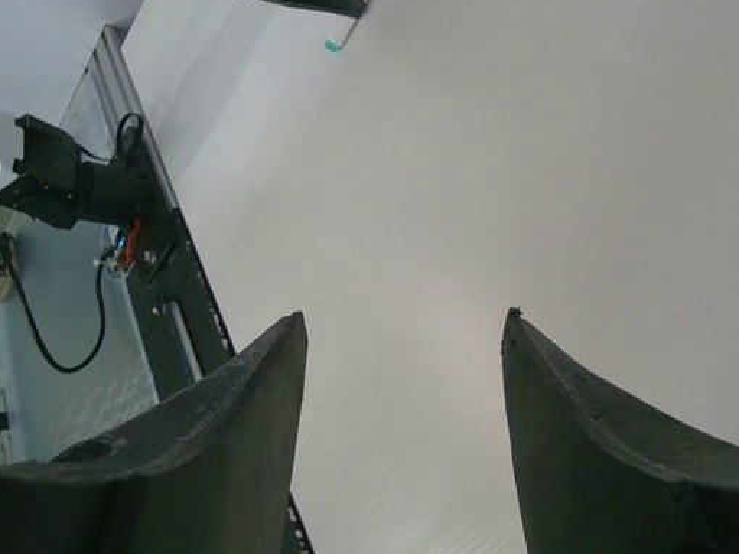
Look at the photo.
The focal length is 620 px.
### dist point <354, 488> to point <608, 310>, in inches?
8.5 inches

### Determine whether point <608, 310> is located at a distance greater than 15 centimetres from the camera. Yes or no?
Yes

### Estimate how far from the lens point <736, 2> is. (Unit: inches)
11.0 inches

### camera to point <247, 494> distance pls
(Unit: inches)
3.8 inches

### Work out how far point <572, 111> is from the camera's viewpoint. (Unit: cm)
33.7 centimetres

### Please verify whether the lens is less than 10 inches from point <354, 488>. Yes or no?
No

